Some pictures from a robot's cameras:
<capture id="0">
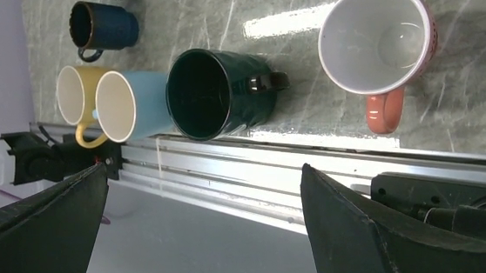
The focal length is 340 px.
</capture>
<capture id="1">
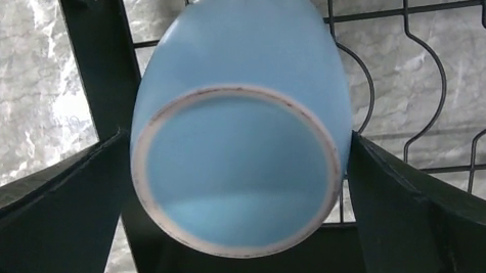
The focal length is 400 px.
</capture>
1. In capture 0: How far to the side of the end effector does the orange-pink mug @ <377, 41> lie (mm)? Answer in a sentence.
The sideways correction needed to align the end effector with the orange-pink mug @ <377, 41> is 140 mm right.
